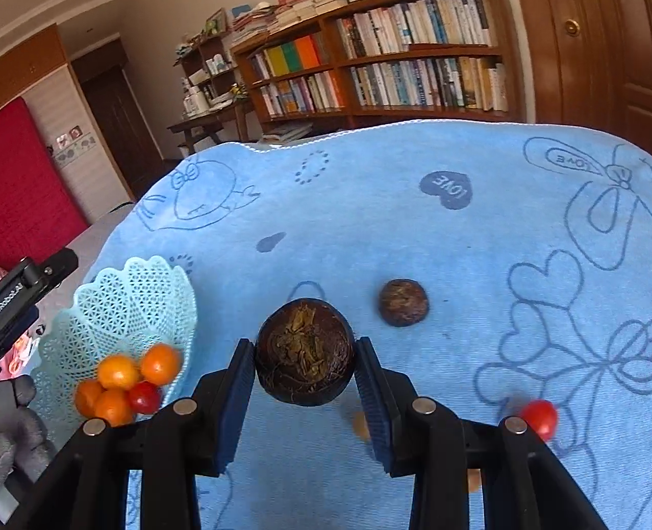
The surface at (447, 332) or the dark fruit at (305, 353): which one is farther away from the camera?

My answer is the surface at (447, 332).

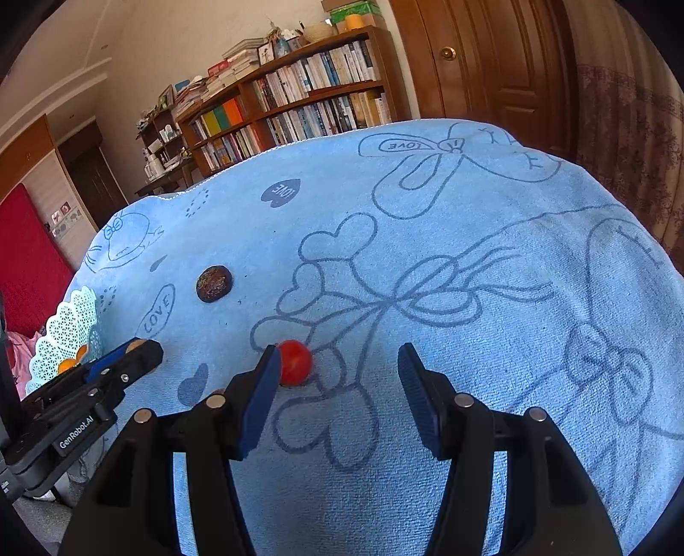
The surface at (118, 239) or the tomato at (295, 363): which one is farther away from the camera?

My answer is the surface at (118, 239).

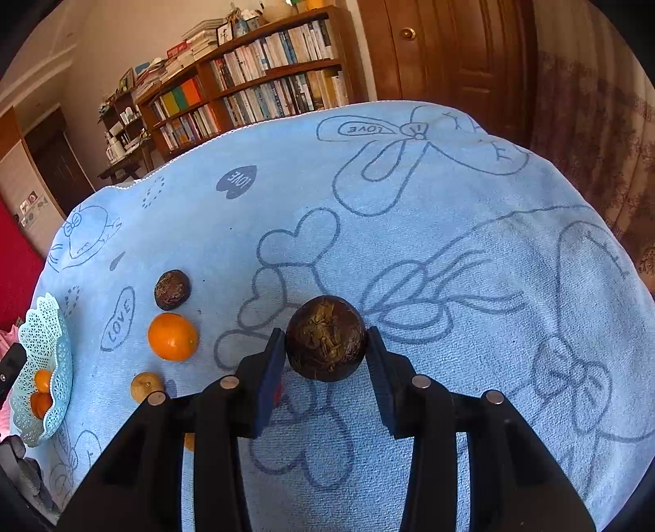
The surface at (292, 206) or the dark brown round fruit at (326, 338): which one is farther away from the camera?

My answer is the surface at (292, 206).

